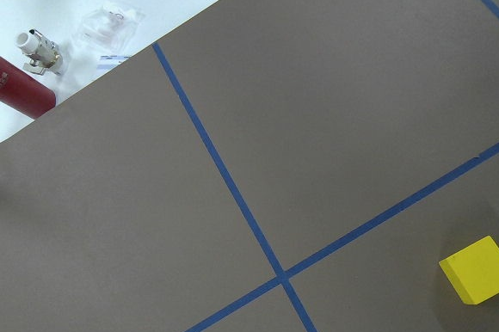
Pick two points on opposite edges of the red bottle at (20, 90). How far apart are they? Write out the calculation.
Actual size ≈ 6.0 cm
Edges: (10, 106), (30, 77)
Apparent size = sqrt((30 - 10)^2 + (106 - 77)^2) = 35 px
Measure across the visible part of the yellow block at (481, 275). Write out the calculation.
Actual size ≈ 5.1 cm
Edges: (466, 247), (492, 295)
Apparent size = sqrt((492 - 466)^2 + (295 - 247)^2) = 55 px
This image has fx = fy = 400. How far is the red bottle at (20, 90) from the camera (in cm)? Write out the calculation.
Distance from the camera = focal length * actual size / apparent size = 400 * 6.0 / 35 = 68.6 cm
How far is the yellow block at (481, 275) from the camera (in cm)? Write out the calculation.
Distance from the camera = focal length * actual size / apparent size = 400 * 5.1 / 55 = 37.1 cm
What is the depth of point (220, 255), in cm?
50.4
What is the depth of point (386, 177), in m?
0.484
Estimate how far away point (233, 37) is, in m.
0.576
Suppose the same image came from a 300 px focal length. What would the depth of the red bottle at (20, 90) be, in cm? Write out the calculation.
Distance from the camera = focal length * actual size / apparent size = 300 * 6.0 / 35 = 51.4 cm
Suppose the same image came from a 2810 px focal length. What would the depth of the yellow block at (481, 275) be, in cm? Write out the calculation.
Distance from the camera = focal length * actual size / apparent size = 2810 * 5.1 / 55 = 260.6 cm
